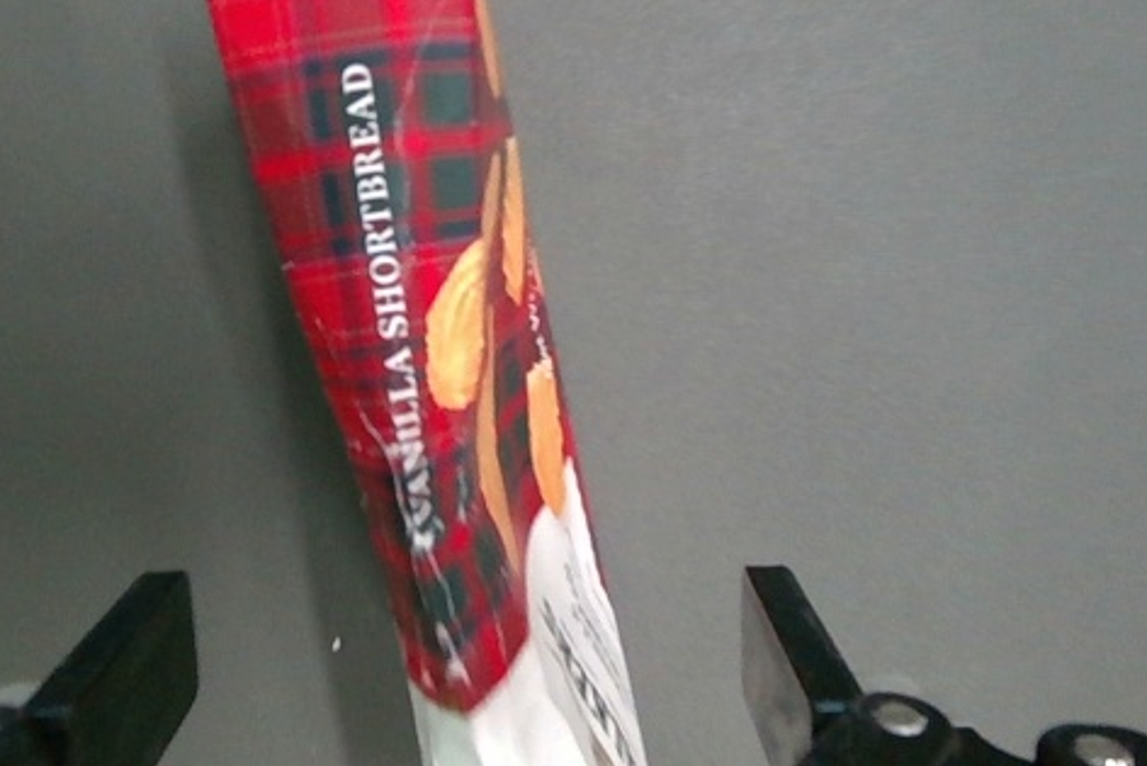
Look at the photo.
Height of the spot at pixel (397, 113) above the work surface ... 10.7 cm
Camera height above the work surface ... 25.1 cm
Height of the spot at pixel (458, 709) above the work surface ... 11.3 cm
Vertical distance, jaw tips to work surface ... 9.5 cm
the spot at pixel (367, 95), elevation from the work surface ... 10.9 cm
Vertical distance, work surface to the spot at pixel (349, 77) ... 11.0 cm
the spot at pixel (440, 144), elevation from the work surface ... 10.4 cm
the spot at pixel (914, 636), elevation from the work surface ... 0.0 cm
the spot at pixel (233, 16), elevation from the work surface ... 10.9 cm
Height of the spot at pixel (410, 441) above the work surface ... 11.4 cm
